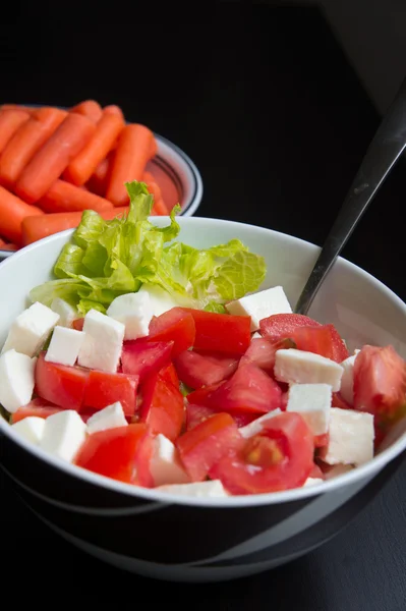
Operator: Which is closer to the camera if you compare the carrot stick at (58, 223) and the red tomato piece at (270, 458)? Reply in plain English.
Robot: The red tomato piece.
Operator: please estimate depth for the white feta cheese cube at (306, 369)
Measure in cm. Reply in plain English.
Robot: 39 centimetres or so.
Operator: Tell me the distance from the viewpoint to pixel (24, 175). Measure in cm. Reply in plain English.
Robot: Roughly 60 centimetres.
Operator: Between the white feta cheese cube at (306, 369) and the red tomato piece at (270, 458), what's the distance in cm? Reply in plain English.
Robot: Looks like 5 centimetres.
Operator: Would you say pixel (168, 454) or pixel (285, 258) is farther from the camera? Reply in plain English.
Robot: Pixel (285, 258) is more distant.
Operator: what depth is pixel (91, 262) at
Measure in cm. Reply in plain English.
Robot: Looks like 45 centimetres.
